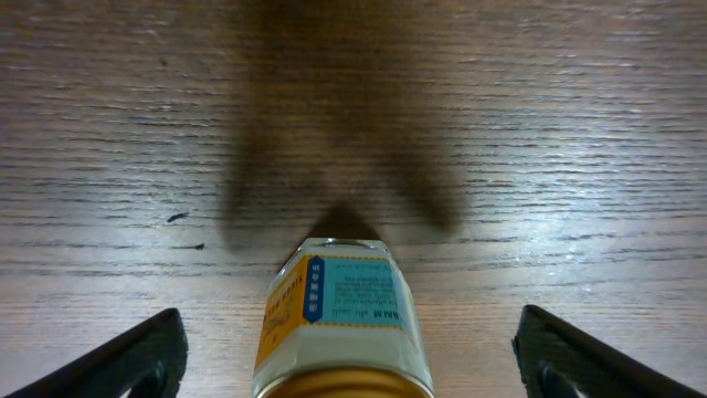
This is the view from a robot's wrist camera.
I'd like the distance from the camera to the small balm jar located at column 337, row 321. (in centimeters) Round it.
approx. 8 centimetres
